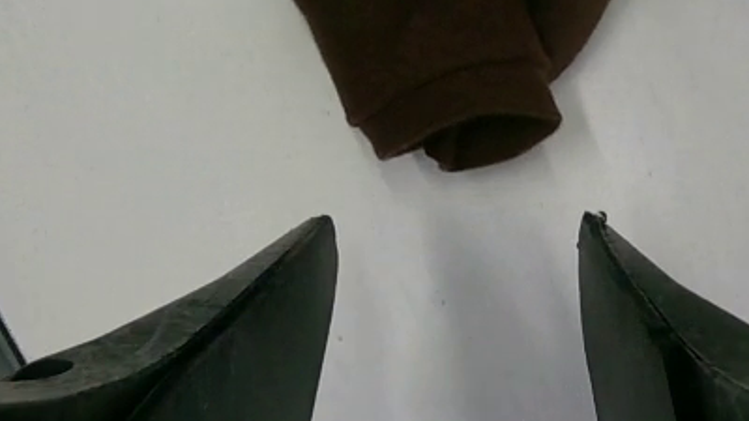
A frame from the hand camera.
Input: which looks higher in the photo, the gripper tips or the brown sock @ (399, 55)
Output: The brown sock @ (399, 55).
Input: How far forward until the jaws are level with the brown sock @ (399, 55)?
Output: About 38 mm.
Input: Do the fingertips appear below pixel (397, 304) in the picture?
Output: No.
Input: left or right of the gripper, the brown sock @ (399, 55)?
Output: Left.
